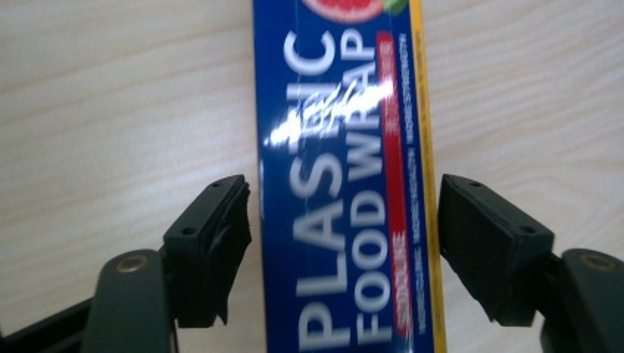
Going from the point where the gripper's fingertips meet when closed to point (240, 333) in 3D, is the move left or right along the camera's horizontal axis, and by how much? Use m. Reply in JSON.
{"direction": "left", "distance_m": 0.039}

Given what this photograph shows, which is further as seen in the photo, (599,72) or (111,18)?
(599,72)

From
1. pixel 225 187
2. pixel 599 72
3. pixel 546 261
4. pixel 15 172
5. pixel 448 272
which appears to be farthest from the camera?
pixel 599 72

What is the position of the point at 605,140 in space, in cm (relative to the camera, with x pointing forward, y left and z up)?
(16.9, -15.8, 1.9)

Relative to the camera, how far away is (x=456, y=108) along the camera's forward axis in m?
0.152

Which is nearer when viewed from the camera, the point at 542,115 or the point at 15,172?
the point at 15,172

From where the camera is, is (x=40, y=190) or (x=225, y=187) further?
(x=40, y=190)

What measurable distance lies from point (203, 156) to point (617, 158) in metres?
0.212

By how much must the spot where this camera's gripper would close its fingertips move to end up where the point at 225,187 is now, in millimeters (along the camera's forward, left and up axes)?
(-23, 34, 3)

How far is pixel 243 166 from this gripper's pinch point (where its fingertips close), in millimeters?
43

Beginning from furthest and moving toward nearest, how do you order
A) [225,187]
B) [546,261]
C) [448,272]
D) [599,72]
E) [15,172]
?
[599,72] > [448,272] > [15,172] > [225,187] > [546,261]

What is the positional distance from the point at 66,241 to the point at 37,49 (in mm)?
73

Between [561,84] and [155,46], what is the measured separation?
0.197 meters

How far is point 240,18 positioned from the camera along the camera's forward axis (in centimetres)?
13.4

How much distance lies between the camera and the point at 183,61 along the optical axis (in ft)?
0.421

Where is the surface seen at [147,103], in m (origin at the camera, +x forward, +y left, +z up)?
(0.125, 0.064, 0.028)

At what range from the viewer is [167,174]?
0.409ft

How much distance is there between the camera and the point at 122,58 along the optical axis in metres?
0.124

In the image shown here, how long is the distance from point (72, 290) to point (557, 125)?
23.0 centimetres

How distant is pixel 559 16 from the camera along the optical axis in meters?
0.168

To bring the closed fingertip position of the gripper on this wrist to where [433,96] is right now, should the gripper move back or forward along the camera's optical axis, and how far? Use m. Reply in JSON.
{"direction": "forward", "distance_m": 0.038}

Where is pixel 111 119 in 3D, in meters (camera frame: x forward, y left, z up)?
(0.122, 0.077, 0.022)

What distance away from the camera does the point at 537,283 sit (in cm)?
6.9

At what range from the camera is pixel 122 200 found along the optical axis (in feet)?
0.397

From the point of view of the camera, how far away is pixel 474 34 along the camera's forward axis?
0.157 m

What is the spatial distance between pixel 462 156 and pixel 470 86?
0.115 ft

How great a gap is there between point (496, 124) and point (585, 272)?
113 mm
